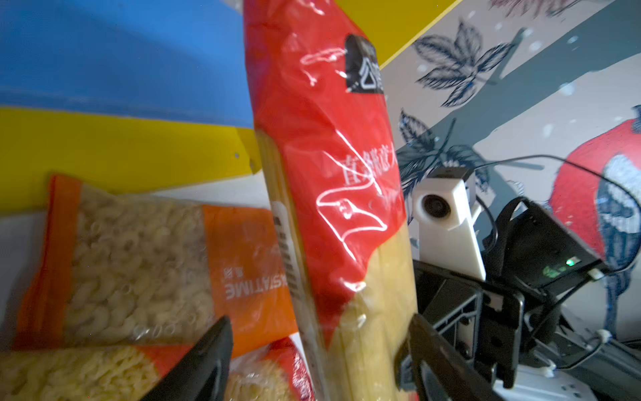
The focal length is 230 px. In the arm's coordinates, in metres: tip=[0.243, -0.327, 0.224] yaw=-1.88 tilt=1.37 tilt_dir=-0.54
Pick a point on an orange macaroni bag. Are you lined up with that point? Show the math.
Orange macaroni bag: at (152, 265)
Where the gripper would land, going straight down: (311, 328)
Gap right in the picture ≈ -0.036 m
Gap up in the picture ≈ 0.077 m
Picture right, in the arm's axes = (cos(yaw), sin(yaw)) = (cos(-1.88), sin(-1.88)) = (-0.304, -0.953)
Picture up, in the arm's axes = (-sin(yaw), cos(yaw)) = (0.953, -0.304)
Move = gap right × picture right + gap up × picture up = -0.036 × (-0.304, -0.953) + 0.077 × (0.953, -0.304) = (0.084, 0.011) m
Target = tip + move = (0.243, -0.327) + (0.084, 0.011) = (0.327, -0.316) m
Length of the move = √(0.084² + 0.011²) = 0.085 m
Lined up (within 0.02 m)? 0.085 ≥ 0.02, so no
